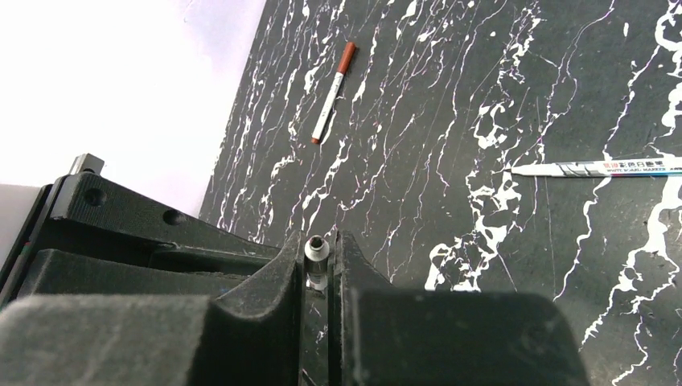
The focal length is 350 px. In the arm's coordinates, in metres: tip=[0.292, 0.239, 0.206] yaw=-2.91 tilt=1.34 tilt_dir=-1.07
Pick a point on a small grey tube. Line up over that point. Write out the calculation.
Small grey tube: pixel (315, 248)
Where the gripper would land: (506, 271)
Offset right in the image ≈ 0.011 m (measured in the arm's xy plane; from this camera angle, the point appears left of the landing spot)
Offset up in the image ≈ -0.009 m (measured in the arm's xy plane; from this camera angle, the point appears above the landing spot)
Image right, in the arm's axes = (cos(yaw), sin(yaw)) = (cos(-2.91), sin(-2.91)) = (-0.973, -0.230)
Image up, in the arm's axes = (-sin(yaw), cos(yaw)) = (0.230, -0.973)
Move = offset right × image right + offset up × image up = 0.011 × (-0.973, -0.230) + (-0.009) × (0.230, -0.973) = (-0.013, 0.006) m
Target = tip + move = (0.292, 0.239) + (-0.013, 0.006) = (0.279, 0.245) m
Distance to move = √((-0.013)² + 0.006²) = 0.014 m
Already lined up (within 0.02 m)? 0.014 < 0.02, so yes
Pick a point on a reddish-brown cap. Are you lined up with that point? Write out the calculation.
Reddish-brown cap: pixel (347, 55)
Where the gripper would land: (506, 271)
Offset right in the image ≈ -0.151 m
Offset up in the image ≈ 0.296 m
Image right, in the arm's axes = (cos(yaw), sin(yaw)) = (cos(-2.91), sin(-2.91)) = (-0.973, -0.230)
Image up, in the arm's axes = (-sin(yaw), cos(yaw)) = (0.230, -0.973)
Move = offset right × image right + offset up × image up = -0.151 × (-0.973, -0.230) + 0.296 × (0.230, -0.973) = (0.215, -0.253) m
Target = tip + move = (0.292, 0.239) + (0.215, -0.253) = (0.507, -0.014) m
Distance to move = √(0.215² + (-0.253)²) = 0.332 m
Lined up (within 0.02 m)? 0.332 ≥ 0.02, so no
